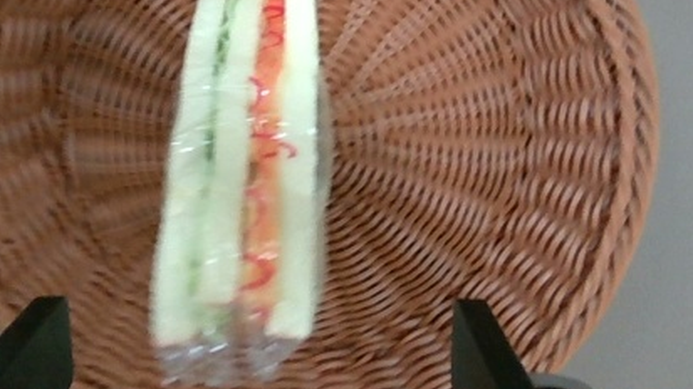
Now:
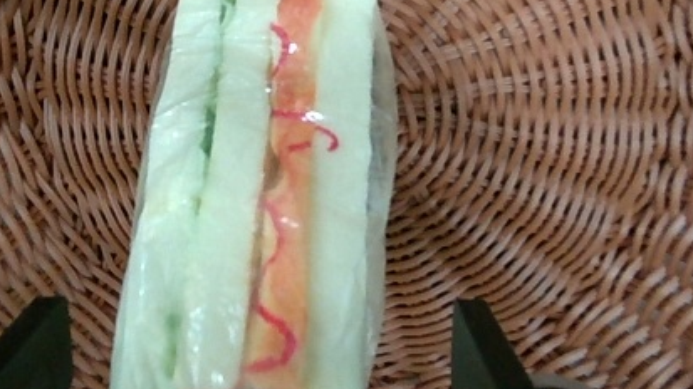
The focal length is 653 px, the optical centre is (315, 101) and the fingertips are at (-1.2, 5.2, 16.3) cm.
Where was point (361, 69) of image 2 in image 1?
[309, 106]
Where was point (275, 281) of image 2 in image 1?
[258, 236]
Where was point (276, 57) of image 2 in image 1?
[253, 99]
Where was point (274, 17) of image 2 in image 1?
[252, 72]
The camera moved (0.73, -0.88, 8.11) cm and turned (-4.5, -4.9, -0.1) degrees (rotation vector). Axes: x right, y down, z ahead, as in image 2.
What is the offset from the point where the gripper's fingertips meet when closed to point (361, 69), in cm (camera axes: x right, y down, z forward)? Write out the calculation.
In image 1: (309, 106)
Lens distortion: small
Corrected for the turn = (309, 106) rotated by (4.5, 4.9, 0.1) degrees = (365, 55)
Disparity in y = 55 - 69 = -14 px
Pixels from centre = 55 - 101 = -46 px
Depth = (focal length * move down - pixels from centre * move ahead) / disparity = (653 * (-0.88) - (-46) * 8.11) / (-14) = (-574.64 - (-373.06)) / (-14) = -201.58 / (-14) = 14.4 cm
Right of the camera = (x - centre x) * depth / focal length = (361 - 315) * 14.4 / 653 = 1.0 cm
Down from the camera = (y - centre y) * depth / focal length = (69 - 101) * 14.4 / 653 = -0.7 cm
From the fingertips = (right, down, depth) - fingertips = (1.0, -0.7, 14.4) - (-1.2, 5.2, 16.3) = (2.2, -5.9, -1.9) cm
Would the fingertips close on that exact spot? no
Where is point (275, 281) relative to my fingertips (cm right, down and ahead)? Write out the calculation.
In image 1: (258, 236)
Lens distortion: small
Corrected for the turn = (258, 236) rotated by (4.5, 4.9, 0.1) degrees = (314, 183)
Disparity in y = 183 - 281 = -98 px
Pixels from centre = 183 - 101 = 82 px
Depth = (focal length * move down - pixels from centre * move ahead) / disparity = (653 * (-0.88) - 82 * 8.11) / (-98) = (-574.64 - 665.02) / (-98) = -1239.66 / (-98) = 12.6 cm
Right of the camera = (x - centre x) * depth / focal length = (275 - 315) * 12.6 / 653 = -0.8 cm
Down from the camera = (y - centre y) * depth / focal length = (281 - 101) * 12.6 / 653 = 3.5 cm
From the fingertips = (right, down, depth) - fingertips = (-0.8, 3.5, 12.6) - (-1.2, 5.2, 16.3) = (0.4, -1.7, -3.7) cm
Would the fingertips close on that exact spot? no
